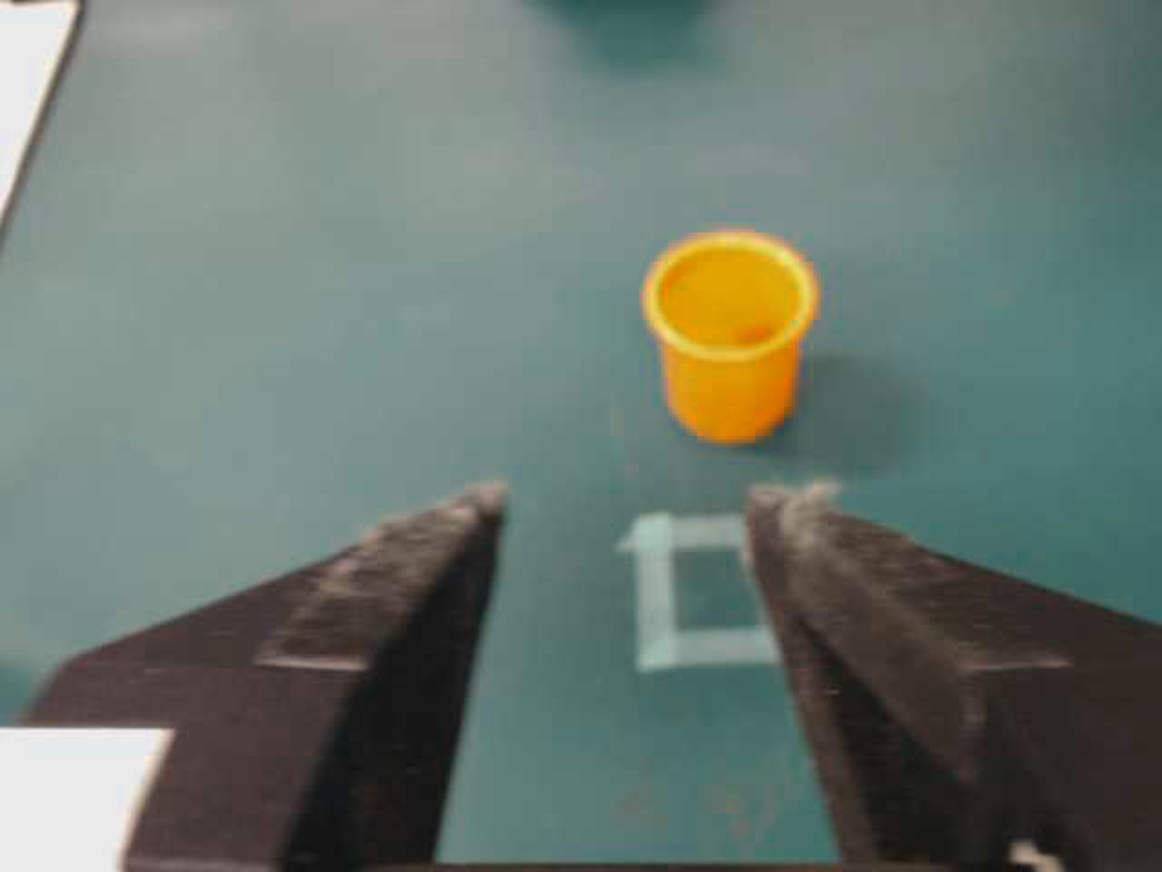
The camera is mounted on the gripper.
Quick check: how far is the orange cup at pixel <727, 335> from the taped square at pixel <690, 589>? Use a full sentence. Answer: The estimated distance from the taped square at pixel <690, 589> to the orange cup at pixel <727, 335> is 10.2 cm.
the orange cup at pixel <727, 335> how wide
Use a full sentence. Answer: The span of the orange cup at pixel <727, 335> from edge to edge is 5.6 cm.
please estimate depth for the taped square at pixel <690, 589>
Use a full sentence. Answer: The picture puts the taped square at pixel <690, 589> at a depth of 40.8 cm.
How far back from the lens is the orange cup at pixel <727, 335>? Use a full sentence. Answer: From the look of it, the orange cup at pixel <727, 335> is 44.7 cm from the camera.
